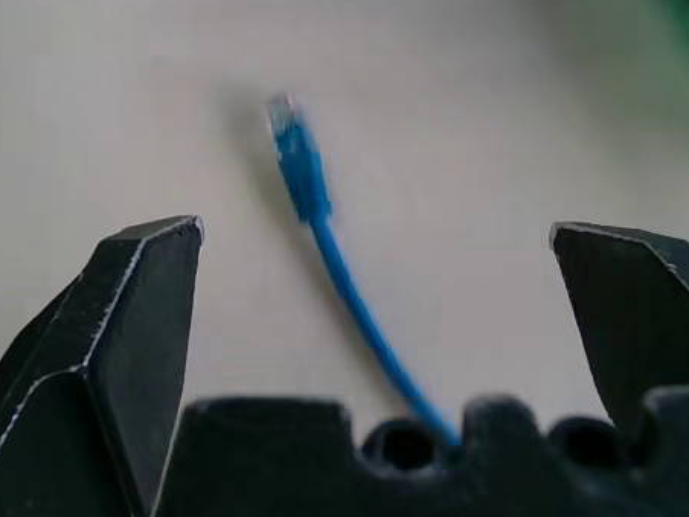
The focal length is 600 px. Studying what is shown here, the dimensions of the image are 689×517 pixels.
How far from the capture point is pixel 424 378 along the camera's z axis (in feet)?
0.52

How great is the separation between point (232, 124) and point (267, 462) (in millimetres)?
143

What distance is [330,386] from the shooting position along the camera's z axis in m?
0.16

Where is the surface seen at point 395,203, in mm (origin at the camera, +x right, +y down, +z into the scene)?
(15, -16, 177)

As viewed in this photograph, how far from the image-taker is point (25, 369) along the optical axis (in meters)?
0.06

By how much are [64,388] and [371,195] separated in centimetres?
12.7

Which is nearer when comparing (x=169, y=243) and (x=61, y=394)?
(x=61, y=394)

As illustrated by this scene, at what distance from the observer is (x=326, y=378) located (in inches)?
6.23

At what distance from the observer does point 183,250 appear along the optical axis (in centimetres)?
10.1

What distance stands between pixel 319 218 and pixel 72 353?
114mm

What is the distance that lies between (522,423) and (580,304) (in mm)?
50

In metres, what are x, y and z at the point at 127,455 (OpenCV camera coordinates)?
(-0.024, 0.022, 0.067)

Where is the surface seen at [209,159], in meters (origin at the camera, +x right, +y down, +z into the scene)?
(-0.040, -0.029, 0.176)

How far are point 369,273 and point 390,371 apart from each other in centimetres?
2.8

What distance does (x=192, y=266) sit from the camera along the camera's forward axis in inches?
4.67

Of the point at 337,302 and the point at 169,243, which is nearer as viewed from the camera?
the point at 169,243

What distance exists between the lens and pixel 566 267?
0.372 ft

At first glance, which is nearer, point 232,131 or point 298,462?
point 298,462

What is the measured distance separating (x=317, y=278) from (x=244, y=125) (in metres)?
0.05

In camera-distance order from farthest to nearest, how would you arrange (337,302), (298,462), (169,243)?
(337,302)
(169,243)
(298,462)

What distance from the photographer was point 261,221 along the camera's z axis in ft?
0.56

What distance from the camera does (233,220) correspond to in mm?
171

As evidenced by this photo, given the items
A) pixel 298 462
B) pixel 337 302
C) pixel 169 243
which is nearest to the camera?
pixel 298 462
